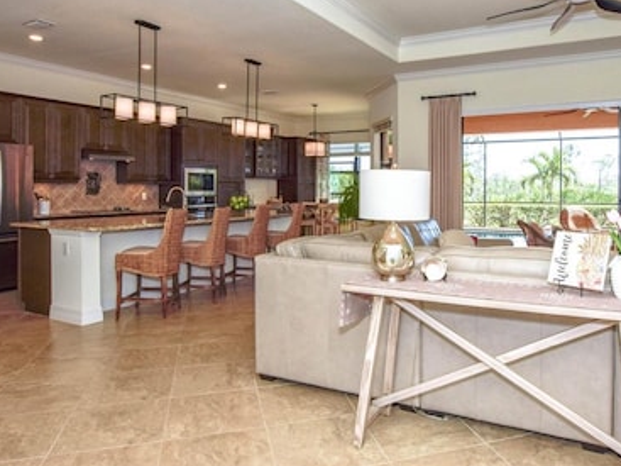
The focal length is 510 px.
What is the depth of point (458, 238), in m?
3.588
